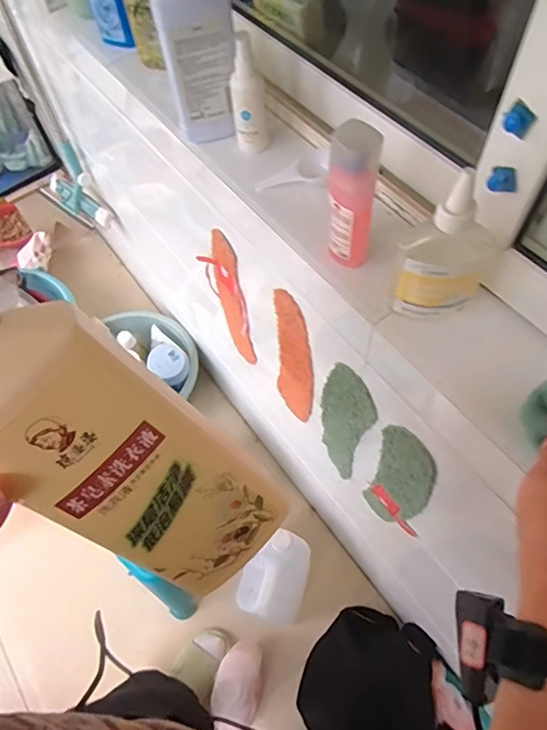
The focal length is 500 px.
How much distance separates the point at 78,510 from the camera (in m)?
0.279

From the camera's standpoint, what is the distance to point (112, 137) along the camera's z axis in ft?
5.259

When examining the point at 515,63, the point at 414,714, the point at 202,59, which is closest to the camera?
the point at 515,63

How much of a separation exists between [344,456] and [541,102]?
0.582 m

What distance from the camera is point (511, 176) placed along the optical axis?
40.8cm

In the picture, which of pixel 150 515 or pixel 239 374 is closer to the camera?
pixel 150 515

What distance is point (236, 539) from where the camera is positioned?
0.338 meters

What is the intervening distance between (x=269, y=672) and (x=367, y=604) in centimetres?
27.2

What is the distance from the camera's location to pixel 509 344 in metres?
0.542

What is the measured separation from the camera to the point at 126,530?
0.297 m

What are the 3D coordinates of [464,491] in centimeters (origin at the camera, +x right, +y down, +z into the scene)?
(40.7, 27.0, 107.5)

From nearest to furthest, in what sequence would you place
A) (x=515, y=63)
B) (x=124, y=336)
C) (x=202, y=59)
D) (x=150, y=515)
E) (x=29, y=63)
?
(x=150, y=515) < (x=515, y=63) < (x=202, y=59) < (x=29, y=63) < (x=124, y=336)

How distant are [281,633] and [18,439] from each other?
3.749 feet

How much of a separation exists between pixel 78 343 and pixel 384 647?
3.698ft

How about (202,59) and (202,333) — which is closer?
(202,59)

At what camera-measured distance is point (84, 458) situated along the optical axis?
0.266m

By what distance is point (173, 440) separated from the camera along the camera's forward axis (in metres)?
0.288

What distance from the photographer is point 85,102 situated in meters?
1.453

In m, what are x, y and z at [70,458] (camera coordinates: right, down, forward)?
(-0.105, 0.048, 0.262)

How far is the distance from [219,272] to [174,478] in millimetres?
594

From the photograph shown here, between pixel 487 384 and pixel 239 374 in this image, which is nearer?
pixel 487 384

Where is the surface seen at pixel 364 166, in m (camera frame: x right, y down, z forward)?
(0.079, -0.174, 0.437)

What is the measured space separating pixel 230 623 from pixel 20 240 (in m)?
1.400
